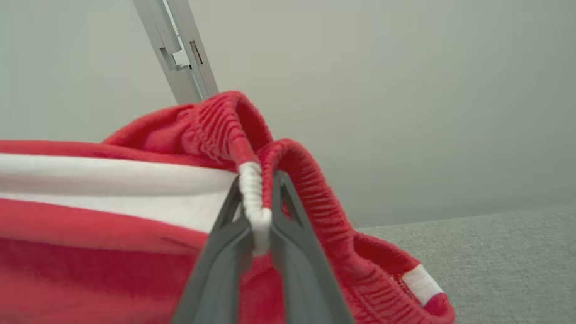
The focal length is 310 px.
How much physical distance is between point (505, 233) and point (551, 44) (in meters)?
0.32

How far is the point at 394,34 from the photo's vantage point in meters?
0.42

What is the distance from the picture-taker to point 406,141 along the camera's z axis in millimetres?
506

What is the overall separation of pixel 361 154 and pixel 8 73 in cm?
60.7

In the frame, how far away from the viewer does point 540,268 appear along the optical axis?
215mm

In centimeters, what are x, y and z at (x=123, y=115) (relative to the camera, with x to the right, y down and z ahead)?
(-27.8, -7.9, 49.6)

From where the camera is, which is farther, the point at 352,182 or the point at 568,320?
the point at 352,182

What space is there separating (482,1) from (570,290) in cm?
34.8

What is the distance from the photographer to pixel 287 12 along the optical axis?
0.41 m

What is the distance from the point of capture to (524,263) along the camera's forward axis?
22.0 centimetres

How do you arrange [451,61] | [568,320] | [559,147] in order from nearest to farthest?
[568,320]
[451,61]
[559,147]

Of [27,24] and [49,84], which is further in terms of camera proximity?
[49,84]

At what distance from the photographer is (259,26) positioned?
1.375 feet

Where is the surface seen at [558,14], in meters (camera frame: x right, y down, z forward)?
(0.333, -0.183, 0.406)

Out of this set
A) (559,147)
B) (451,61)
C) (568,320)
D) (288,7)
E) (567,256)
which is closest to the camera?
(568,320)

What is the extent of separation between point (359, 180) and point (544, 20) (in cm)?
32.1

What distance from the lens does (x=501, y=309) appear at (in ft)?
0.64

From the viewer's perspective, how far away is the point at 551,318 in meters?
0.18

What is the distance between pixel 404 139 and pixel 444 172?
9.4cm

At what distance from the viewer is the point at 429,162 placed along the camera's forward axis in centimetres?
52.5

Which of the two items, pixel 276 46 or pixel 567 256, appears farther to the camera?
pixel 276 46

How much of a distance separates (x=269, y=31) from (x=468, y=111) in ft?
1.01

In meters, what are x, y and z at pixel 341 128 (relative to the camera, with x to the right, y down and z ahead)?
(0.082, -0.052, 0.498)
